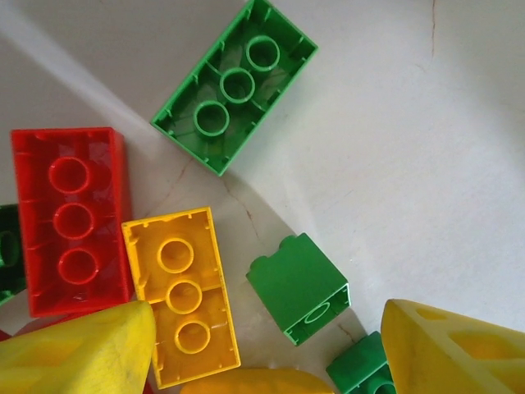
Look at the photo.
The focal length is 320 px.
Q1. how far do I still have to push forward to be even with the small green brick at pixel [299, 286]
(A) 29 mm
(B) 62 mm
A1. (A)

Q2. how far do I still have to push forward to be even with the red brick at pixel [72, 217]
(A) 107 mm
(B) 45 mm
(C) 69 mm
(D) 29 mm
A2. (D)

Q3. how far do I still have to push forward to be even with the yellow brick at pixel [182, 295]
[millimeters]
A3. 25 mm

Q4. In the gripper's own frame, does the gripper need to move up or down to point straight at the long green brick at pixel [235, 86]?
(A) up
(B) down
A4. (A)

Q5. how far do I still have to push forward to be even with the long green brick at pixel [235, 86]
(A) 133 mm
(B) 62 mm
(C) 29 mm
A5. (B)

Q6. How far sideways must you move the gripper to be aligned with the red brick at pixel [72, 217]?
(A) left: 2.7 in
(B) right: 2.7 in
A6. (A)

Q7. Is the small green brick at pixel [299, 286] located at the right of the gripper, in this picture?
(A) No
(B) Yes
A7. (B)

